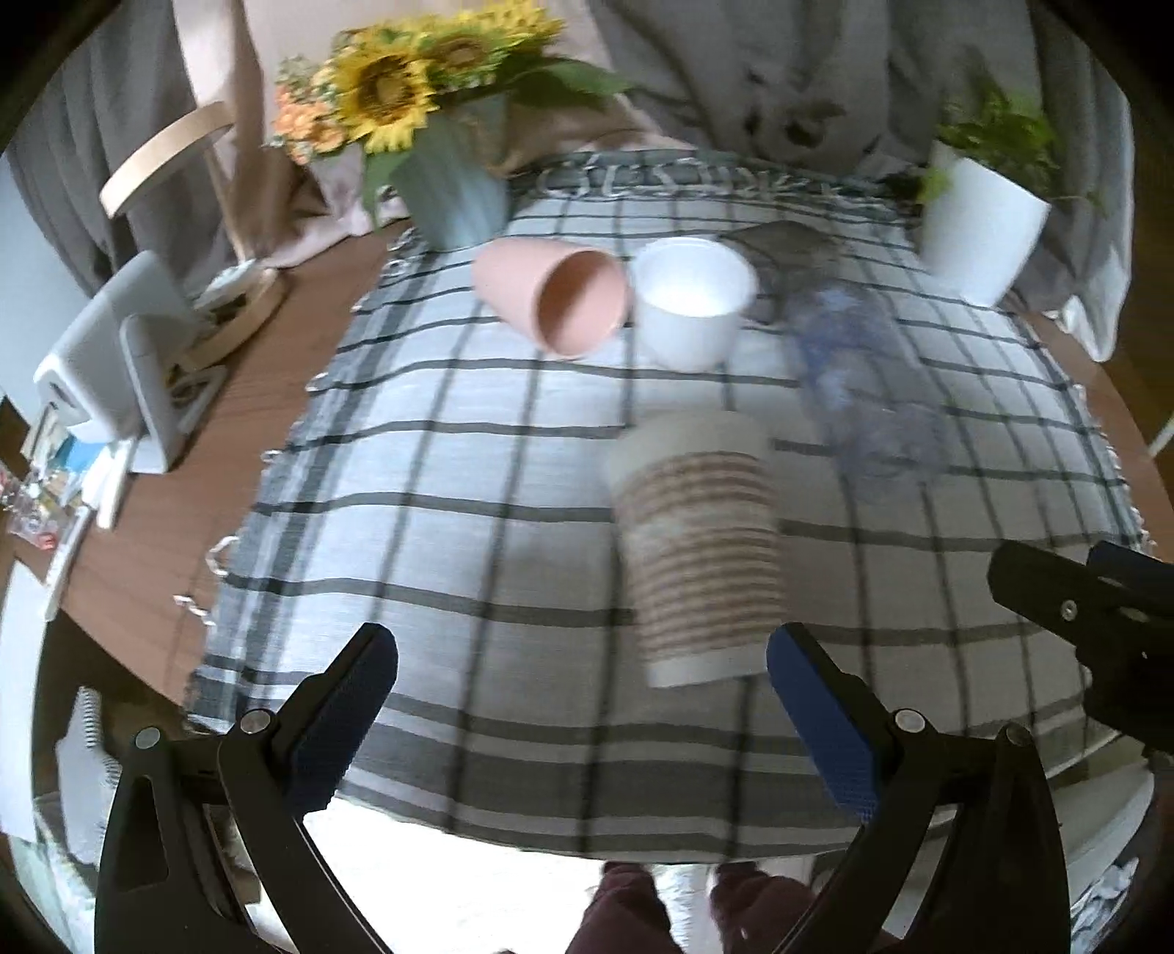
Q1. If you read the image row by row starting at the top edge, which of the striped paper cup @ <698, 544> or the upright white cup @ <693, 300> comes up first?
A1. the upright white cup

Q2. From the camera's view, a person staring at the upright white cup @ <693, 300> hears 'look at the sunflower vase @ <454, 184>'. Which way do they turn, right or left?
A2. left

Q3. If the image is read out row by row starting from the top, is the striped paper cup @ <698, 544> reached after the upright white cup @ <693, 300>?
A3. yes

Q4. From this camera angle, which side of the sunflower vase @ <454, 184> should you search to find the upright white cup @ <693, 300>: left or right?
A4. right

